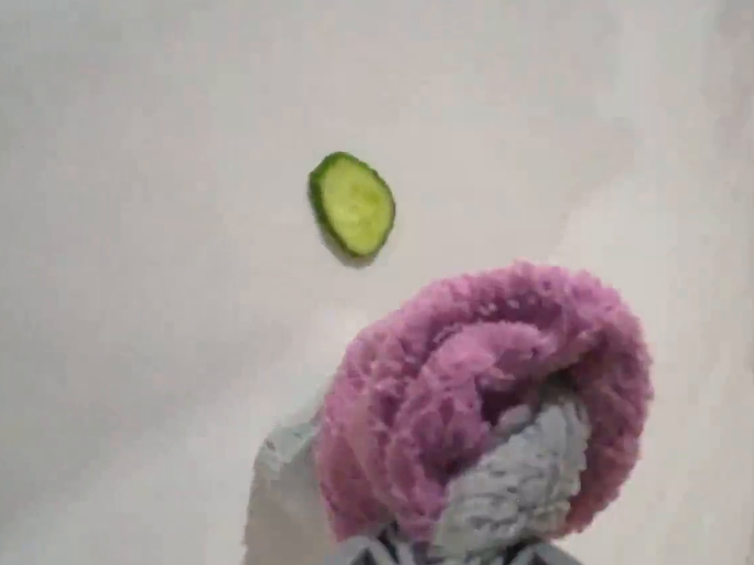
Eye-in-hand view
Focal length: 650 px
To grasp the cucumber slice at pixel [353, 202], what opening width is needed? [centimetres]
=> 3.1 centimetres
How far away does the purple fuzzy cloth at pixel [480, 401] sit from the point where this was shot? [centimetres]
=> 10.2 centimetres
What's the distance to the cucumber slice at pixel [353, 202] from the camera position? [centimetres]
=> 19.1 centimetres
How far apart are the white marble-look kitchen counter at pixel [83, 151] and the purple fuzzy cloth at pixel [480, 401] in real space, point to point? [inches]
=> 4.1 inches
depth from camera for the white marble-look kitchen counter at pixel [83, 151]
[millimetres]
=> 135 millimetres
